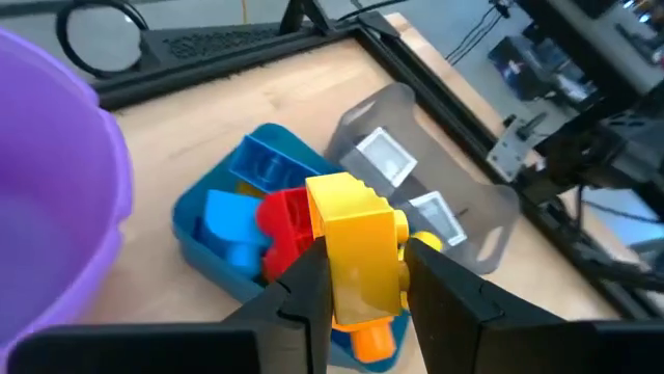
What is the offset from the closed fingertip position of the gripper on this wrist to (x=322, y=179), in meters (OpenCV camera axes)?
(-0.015, -0.024, 0.026)

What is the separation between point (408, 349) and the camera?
0.313 m

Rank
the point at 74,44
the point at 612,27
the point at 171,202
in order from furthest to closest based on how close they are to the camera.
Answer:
1. the point at 74,44
2. the point at 612,27
3. the point at 171,202

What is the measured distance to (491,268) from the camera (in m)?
0.299

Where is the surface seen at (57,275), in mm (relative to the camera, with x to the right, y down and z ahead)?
(-185, 57, 222)

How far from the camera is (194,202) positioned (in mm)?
236

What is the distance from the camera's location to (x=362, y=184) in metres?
0.124

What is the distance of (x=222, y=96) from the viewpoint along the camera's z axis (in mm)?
364

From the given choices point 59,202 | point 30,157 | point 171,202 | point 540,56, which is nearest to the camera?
point 30,157

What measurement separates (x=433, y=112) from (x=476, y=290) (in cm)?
48.5

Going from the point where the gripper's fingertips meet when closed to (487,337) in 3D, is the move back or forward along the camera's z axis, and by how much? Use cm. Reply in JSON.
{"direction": "back", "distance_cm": 5.3}

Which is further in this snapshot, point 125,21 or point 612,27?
point 125,21

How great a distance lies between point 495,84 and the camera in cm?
276.8

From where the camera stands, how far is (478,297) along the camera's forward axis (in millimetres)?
65

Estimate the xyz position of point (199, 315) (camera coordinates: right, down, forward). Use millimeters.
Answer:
(-102, 94, 252)

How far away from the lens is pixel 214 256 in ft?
0.718

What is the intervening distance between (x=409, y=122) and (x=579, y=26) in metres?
0.553

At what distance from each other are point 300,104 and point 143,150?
0.604ft

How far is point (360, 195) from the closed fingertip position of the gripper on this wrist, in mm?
17

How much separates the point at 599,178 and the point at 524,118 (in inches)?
8.75

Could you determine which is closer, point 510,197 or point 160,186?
point 160,186

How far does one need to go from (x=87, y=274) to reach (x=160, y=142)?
207mm

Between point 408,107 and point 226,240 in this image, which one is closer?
point 226,240

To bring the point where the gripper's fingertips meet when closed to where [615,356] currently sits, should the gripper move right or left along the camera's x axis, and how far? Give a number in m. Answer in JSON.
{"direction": "right", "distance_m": 0.019}

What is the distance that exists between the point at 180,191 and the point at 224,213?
83 millimetres

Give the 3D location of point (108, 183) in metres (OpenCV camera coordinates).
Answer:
(-0.109, -0.003, 0.160)

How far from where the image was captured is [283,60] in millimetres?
434
